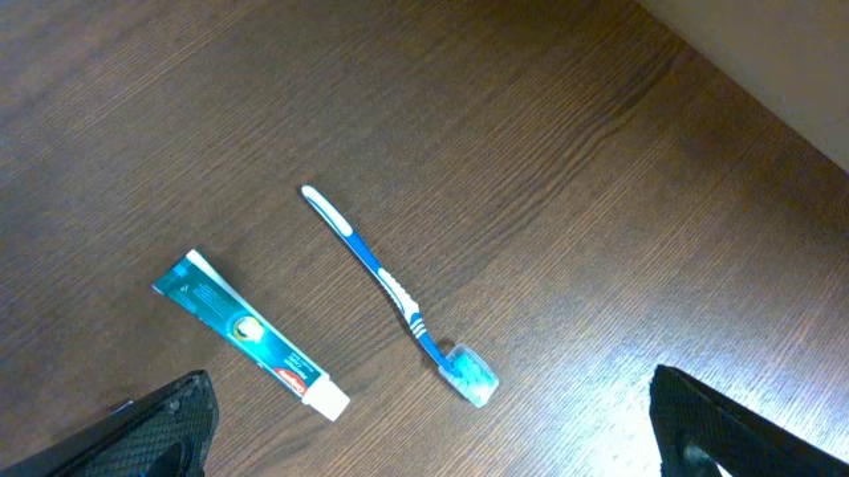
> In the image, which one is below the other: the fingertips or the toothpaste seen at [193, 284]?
In the image, the fingertips are below the toothpaste seen at [193, 284].
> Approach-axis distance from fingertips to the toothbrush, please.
The forward offset of the toothbrush from the gripper's fingertips along the tool axis is 5.5 in.
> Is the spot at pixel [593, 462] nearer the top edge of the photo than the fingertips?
No.
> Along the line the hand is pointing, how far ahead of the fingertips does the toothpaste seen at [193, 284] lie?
Only counting the approach direction, the toothpaste is forward of the fingertip plane by 6.5 in.
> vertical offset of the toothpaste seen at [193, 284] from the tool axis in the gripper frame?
The up/down move of the end effector in its own frame that lines it up with the toothpaste seen at [193, 284] is 2.8 in down.
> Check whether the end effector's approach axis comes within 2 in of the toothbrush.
no
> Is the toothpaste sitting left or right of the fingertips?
To reach the toothpaste, the hand has to go left.
